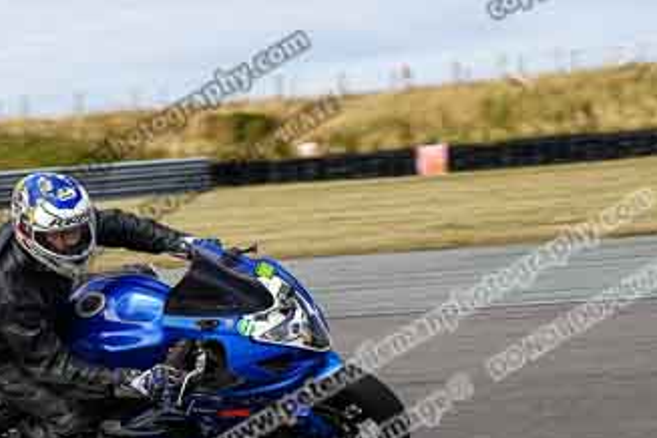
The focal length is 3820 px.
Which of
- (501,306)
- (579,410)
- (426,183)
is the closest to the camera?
(579,410)

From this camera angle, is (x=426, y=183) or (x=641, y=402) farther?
(x=426, y=183)

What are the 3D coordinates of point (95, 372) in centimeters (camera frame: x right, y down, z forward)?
(-106, 70, 1731)

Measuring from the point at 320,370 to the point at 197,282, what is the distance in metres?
0.70

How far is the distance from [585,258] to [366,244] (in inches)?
321

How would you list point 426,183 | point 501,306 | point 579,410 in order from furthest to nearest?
point 426,183, point 501,306, point 579,410

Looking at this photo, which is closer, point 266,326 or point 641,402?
point 266,326

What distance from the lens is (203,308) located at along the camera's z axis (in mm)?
17064

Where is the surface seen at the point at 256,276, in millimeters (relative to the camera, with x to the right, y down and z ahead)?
(-322, 255, 16997)

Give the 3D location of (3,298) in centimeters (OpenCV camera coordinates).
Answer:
(-148, 36, 1737)

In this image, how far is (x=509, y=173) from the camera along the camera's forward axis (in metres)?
69.2

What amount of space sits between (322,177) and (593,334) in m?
47.6

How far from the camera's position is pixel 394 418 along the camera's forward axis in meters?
17.3

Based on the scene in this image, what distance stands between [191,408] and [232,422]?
194 millimetres

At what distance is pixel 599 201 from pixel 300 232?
451 centimetres

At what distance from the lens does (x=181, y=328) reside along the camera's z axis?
56.3 ft

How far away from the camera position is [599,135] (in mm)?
72424

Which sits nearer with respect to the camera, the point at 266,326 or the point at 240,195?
the point at 266,326

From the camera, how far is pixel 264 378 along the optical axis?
16862 millimetres

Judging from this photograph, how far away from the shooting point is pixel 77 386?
17.4 m

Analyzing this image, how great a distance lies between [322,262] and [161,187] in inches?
1147

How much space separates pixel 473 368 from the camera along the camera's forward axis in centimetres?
2377

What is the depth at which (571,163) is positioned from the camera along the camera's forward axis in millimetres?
71205
